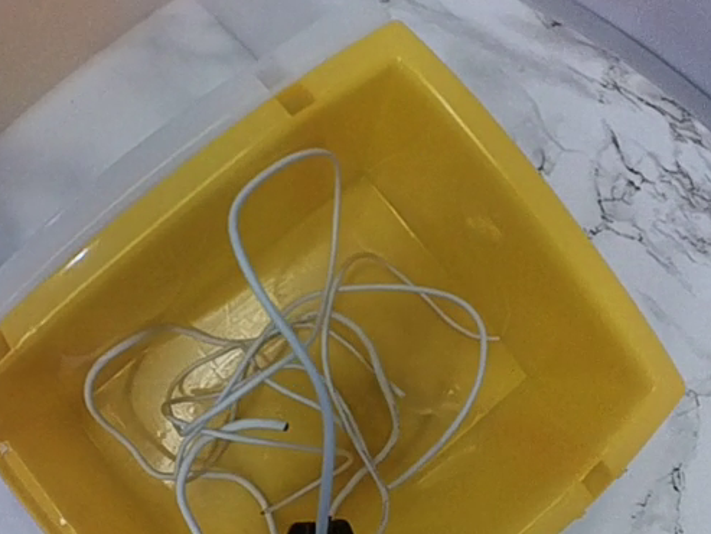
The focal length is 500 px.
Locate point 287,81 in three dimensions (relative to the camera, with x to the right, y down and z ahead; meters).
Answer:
(-0.015, -0.043, 0.108)

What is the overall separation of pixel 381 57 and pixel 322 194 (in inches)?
2.51

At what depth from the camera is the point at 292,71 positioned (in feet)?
0.36

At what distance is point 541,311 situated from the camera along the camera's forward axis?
0.13m

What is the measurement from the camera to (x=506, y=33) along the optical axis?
20.7 cm

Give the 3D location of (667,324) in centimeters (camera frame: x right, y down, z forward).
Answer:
(13.8, 2.3, 19.1)

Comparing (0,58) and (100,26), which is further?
(100,26)

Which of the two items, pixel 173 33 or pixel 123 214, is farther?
pixel 173 33

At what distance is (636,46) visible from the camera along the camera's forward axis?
0.22 meters

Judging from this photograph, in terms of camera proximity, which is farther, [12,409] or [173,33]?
[173,33]

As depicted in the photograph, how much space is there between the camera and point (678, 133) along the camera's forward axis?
208 mm

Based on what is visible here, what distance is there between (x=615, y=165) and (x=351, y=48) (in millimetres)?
148

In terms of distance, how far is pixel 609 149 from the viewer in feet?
0.66

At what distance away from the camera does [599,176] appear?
19.8 centimetres

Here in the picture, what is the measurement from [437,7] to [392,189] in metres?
0.10

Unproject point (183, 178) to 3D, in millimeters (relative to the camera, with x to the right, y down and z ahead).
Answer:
(-37, -19, 102)

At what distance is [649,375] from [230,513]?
0.14 metres

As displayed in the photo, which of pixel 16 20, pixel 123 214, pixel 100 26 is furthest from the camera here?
pixel 100 26

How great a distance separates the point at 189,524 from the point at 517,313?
133 mm

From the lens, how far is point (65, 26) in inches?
6.29

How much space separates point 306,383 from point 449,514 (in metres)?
0.07

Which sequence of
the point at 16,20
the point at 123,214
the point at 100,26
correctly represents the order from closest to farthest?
the point at 123,214 → the point at 16,20 → the point at 100,26

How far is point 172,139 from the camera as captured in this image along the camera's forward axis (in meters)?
0.10
